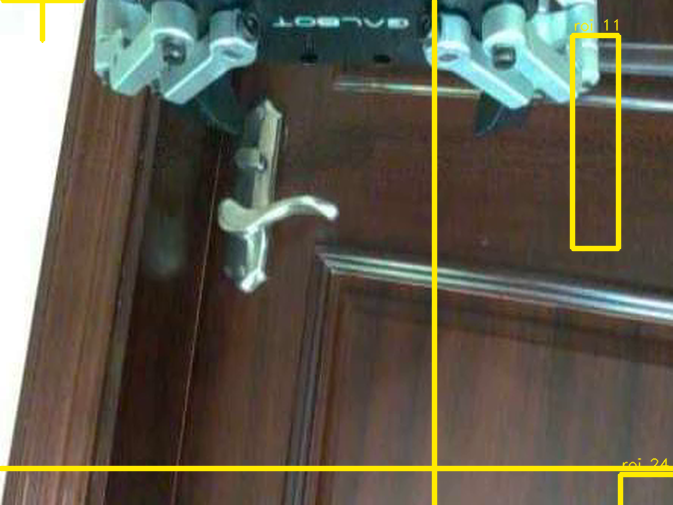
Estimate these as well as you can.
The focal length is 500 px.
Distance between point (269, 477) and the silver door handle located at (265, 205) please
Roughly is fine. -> 192 millimeters
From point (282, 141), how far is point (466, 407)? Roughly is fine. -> 265 millimeters
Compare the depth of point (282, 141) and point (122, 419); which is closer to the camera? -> Point (122, 419)
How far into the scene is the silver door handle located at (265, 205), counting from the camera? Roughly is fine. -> 452 millimeters
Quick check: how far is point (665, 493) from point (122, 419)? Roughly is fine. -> 454 millimeters
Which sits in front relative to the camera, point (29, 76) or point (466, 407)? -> Point (466, 407)
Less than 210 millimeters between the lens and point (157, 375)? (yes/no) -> No
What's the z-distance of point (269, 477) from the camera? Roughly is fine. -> 465 millimeters
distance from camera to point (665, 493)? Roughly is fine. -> 366 millimeters
